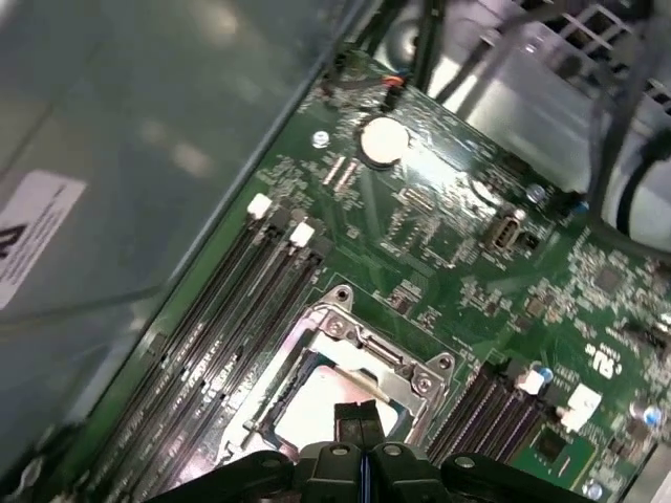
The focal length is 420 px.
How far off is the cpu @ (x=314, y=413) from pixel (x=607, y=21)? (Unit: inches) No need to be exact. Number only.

8

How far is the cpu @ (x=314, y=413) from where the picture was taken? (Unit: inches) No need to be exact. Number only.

7

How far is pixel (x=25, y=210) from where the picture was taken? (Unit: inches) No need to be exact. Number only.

3

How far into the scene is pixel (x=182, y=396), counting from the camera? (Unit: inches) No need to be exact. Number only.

7

